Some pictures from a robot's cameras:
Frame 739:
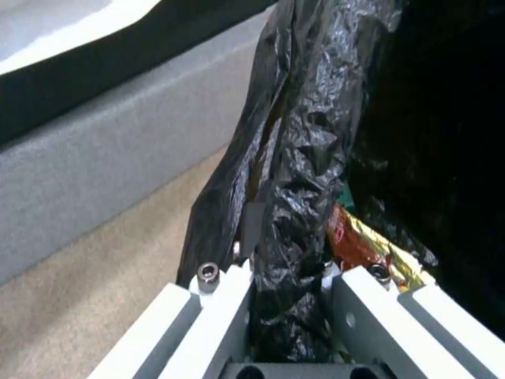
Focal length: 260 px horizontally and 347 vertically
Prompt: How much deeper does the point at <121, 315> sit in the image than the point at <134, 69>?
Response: 6.6 centimetres.

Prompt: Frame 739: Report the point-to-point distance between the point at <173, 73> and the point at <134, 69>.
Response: 5.2 centimetres.

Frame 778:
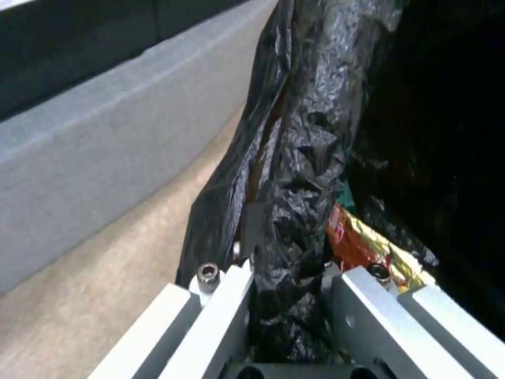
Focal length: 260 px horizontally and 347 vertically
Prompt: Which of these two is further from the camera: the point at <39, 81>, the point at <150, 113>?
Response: The point at <150, 113>.

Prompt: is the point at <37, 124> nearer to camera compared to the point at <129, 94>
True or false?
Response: True.

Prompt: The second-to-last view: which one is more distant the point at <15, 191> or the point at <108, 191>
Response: The point at <108, 191>.

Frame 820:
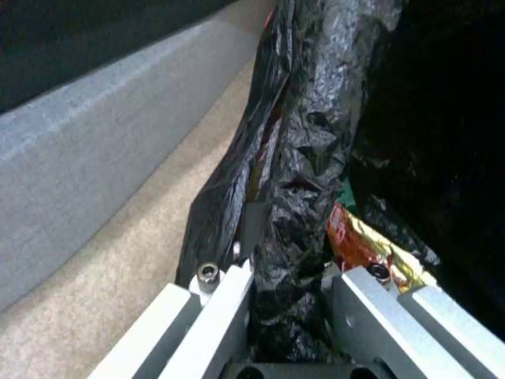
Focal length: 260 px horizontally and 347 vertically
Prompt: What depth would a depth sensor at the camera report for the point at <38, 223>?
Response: 33.6 centimetres.

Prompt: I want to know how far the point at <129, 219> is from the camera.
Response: 45.5 centimetres.

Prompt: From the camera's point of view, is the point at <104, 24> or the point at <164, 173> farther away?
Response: The point at <164, 173>.

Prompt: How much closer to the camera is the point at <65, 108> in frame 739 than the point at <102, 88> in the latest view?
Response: 5.5 centimetres.

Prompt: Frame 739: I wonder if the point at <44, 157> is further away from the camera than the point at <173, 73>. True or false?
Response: False.

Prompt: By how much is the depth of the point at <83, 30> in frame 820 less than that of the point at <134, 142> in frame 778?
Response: 6.9 centimetres.

